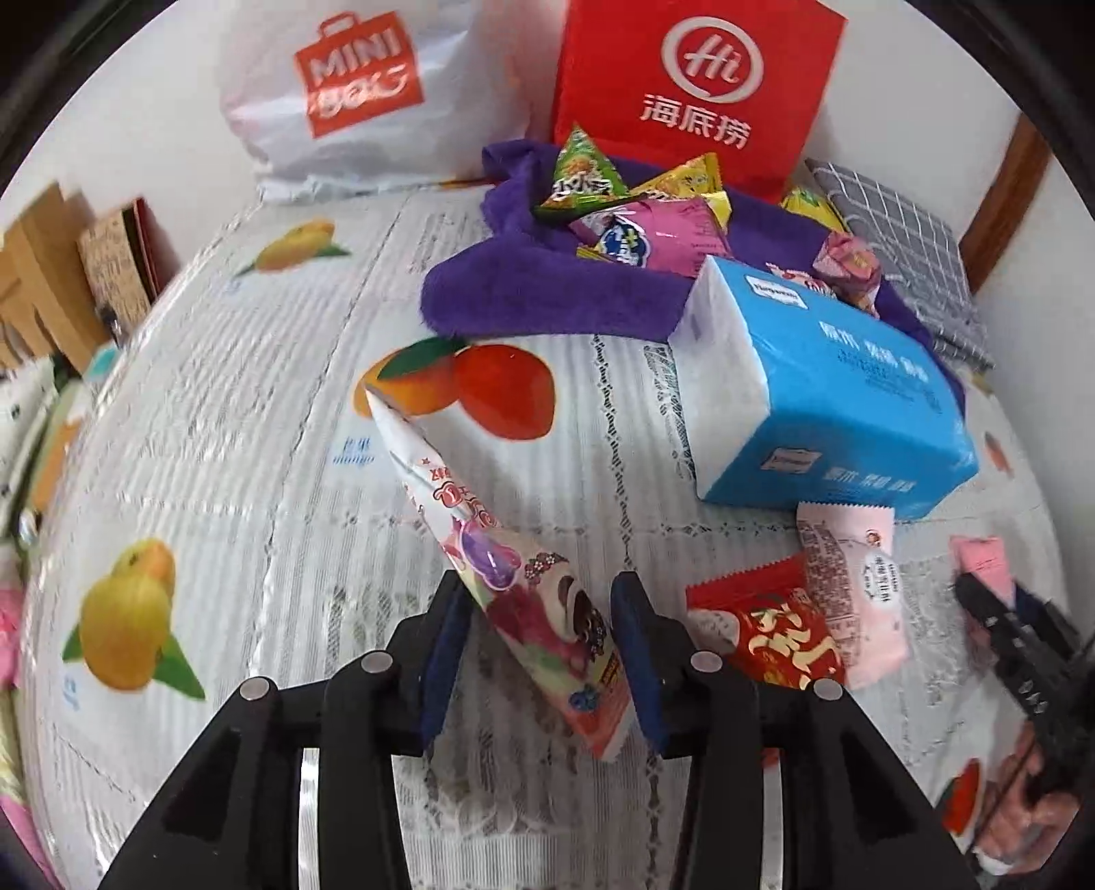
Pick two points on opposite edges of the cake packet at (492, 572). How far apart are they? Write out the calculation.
True size ≈ 2.2 cm
Endpoints: (467, 589), (538, 542)
Size in pixels = √((538 − 467)² + (589 − 542)²) = 85 px
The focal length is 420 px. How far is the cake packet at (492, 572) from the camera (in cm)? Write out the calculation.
Distance from the camera = focal length × true size ÷ size in pixels = 420 × 2.2 ÷ 85 = 10.9 cm
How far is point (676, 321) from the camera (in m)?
0.184
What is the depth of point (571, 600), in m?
0.100
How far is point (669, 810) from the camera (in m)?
0.092
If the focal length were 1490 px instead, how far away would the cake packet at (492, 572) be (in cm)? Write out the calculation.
Distance from the camera = focal length × true size ÷ size in pixels = 1490 × 2.2 ÷ 85 = 38.6 cm
